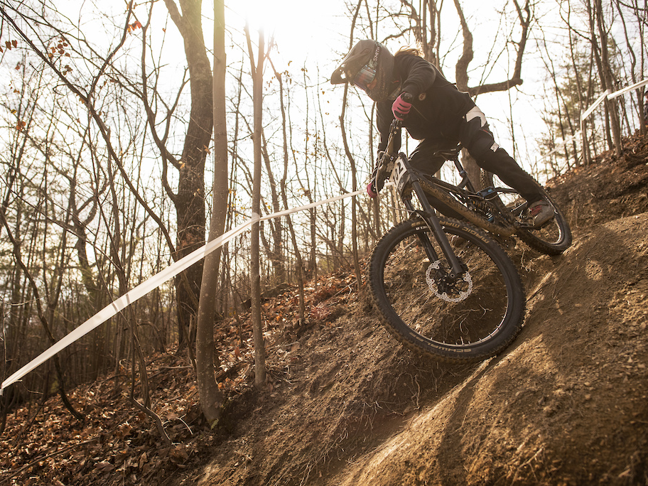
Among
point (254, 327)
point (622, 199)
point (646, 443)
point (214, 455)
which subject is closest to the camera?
point (646, 443)

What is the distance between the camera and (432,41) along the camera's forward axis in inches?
286

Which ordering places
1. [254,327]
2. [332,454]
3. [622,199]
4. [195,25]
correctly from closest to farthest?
1. [332,454]
2. [254,327]
3. [622,199]
4. [195,25]

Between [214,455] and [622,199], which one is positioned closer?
[214,455]

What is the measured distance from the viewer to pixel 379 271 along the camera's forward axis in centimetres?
248

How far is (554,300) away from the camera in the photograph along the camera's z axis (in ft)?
8.03

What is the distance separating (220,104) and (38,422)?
612 centimetres

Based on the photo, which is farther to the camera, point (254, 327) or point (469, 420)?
point (254, 327)

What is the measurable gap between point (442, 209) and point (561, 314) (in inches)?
48.7

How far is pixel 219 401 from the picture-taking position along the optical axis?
3.35 metres

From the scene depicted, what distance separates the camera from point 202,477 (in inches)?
106

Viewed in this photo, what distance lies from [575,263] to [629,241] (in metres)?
0.35

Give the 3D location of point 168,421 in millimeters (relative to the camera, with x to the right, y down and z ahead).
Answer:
(-1493, 1714, 3452)

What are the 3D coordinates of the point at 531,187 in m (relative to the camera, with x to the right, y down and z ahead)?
(1.77, -0.47, 3.21)

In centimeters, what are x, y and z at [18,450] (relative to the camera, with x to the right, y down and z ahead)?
(-388, 262, 448)

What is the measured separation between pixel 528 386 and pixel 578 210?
148 inches

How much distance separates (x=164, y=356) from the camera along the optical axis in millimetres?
6808

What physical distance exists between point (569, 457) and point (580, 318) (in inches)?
35.7

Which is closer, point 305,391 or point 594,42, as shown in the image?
point 305,391

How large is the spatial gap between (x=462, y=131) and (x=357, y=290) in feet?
7.98

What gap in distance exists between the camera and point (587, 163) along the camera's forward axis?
684 cm

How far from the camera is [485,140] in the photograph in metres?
3.12

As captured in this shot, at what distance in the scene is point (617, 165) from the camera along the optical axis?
4850mm
